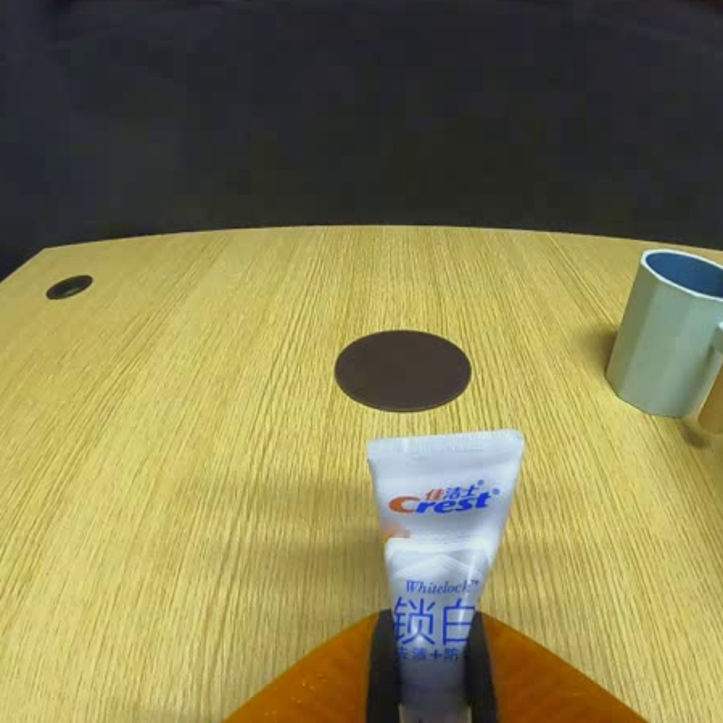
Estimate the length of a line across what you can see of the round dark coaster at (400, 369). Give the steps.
Actual size ≈ 9.7 cm
Edge pixels: (335, 371), (470, 371)
Size in the image = 470 - 335 = 135 px
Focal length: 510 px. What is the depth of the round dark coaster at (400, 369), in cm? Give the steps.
Distance = focal length × actual size / size in the image = 510 × 9.7 / 135 = 36.6 cm
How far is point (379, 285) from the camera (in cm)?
47.1
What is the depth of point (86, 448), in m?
0.273
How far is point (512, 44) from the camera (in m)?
0.446
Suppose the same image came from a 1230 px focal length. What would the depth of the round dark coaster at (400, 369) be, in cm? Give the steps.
Distance = focal length × actual size / size in the image = 1230 × 9.7 / 135 = 88.4 cm
